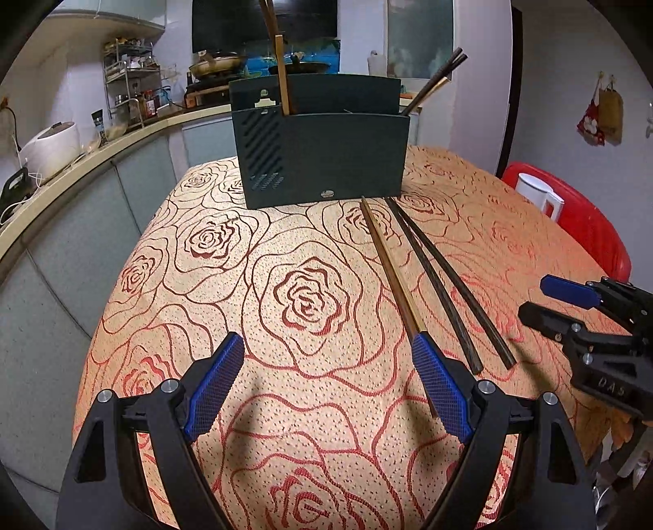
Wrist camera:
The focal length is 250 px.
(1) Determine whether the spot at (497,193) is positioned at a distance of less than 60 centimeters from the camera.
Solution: Yes
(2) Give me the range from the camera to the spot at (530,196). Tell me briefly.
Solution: It's 55.1 centimeters away.
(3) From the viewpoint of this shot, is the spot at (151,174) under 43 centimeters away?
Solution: No
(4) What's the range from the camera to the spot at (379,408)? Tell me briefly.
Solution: 12.7 centimeters.
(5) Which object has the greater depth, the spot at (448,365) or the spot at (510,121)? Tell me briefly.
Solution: Looks like the spot at (510,121).
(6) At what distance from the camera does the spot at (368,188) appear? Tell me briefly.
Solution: Roughly 31.5 centimeters.
